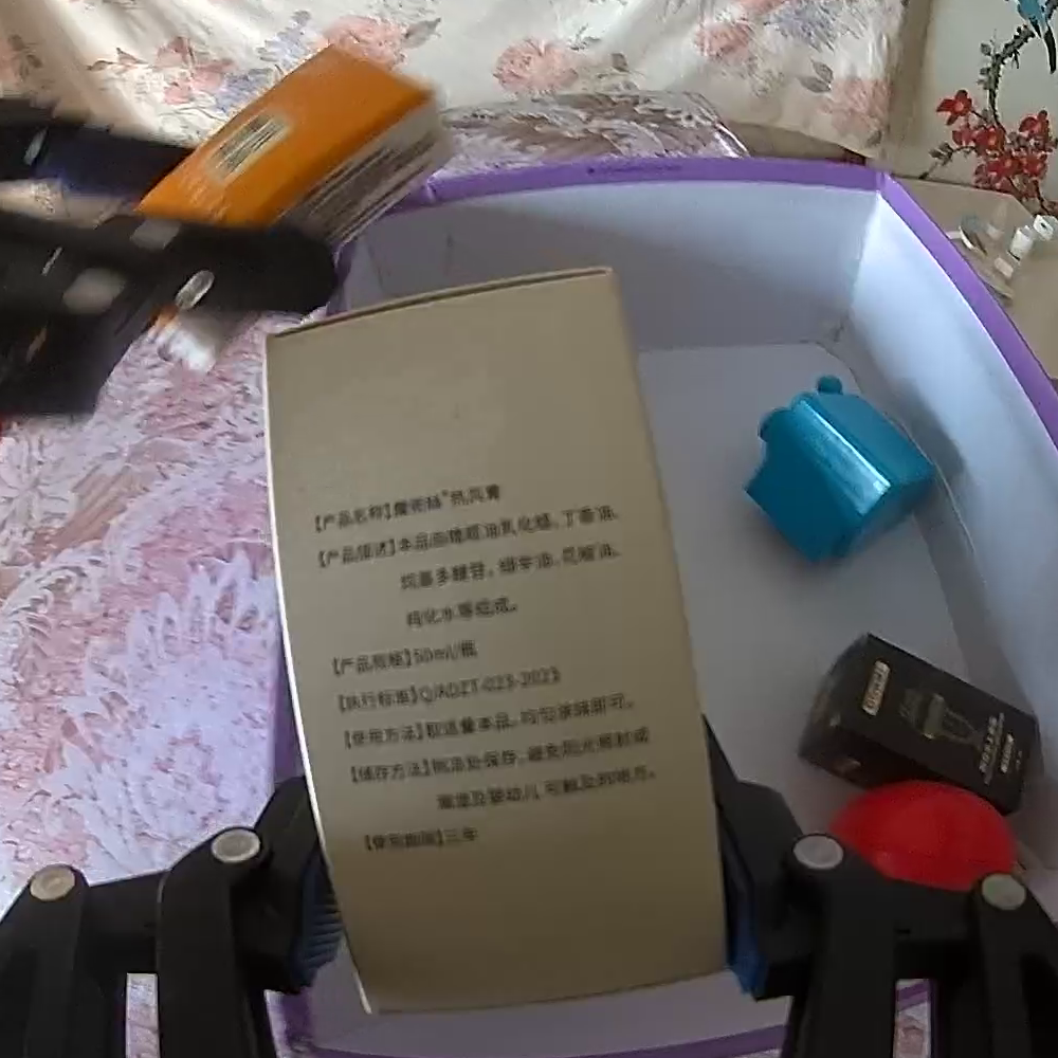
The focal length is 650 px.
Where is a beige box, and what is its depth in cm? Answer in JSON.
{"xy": [499, 717], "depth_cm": 7.9}
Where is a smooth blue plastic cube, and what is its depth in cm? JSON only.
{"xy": [840, 474], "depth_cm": 23.1}
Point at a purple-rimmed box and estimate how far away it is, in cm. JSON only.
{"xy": [764, 278], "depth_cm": 27.3}
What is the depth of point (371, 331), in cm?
8.1
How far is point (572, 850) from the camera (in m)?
0.077
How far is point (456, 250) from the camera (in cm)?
26.3
